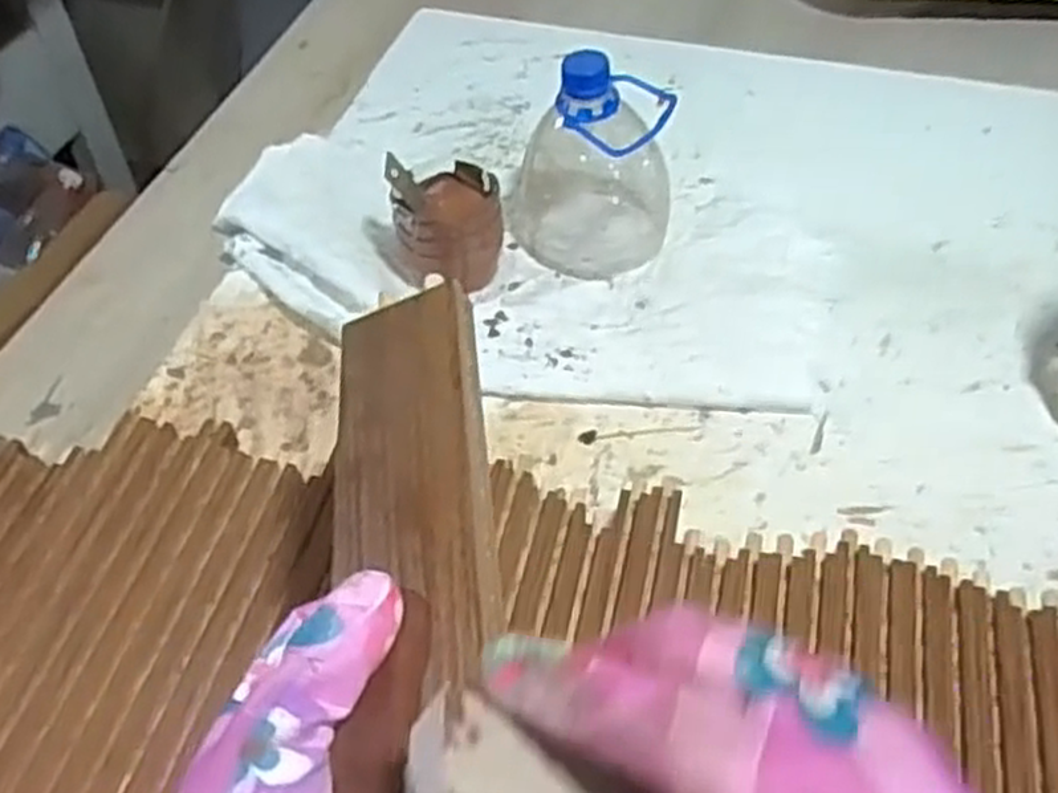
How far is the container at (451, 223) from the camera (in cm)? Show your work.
Edge pixels: (465, 161), (466, 292)
True span: about 8.5 cm
Apparent span = sqrt((466 - 465)^2 + (292 - 161)^2) = 131 px
Focal length: about 1020 px
Depth = focal length * true span / apparent span = 1020 * 8.5 / 131 = 66.2 cm
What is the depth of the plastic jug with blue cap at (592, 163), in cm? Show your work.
Edge pixels: (592, 49), (592, 279)
True span: about 14.7 cm
Apparent span = 279 - 49 = 230 px
Depth = focal length * true span / apparent span = 1020 * 14.7 / 230 = 65.2 cm
